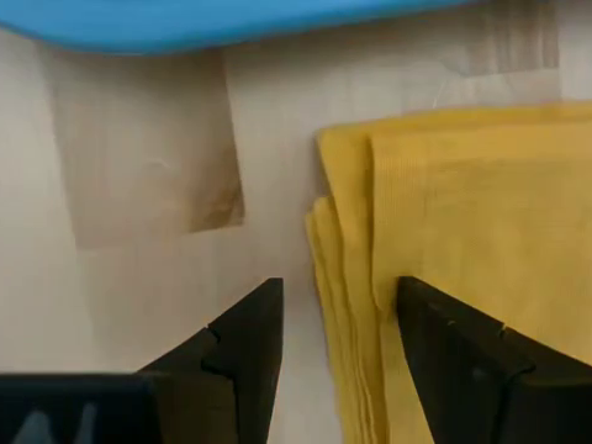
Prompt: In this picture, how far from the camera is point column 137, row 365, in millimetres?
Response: 115 mm

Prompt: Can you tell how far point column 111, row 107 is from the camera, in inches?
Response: 4.2 in

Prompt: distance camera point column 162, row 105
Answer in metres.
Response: 0.108 m

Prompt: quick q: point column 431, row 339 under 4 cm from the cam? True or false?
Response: false

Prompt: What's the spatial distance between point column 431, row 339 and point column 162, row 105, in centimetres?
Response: 8.9 cm

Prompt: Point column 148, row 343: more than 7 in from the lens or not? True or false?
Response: false

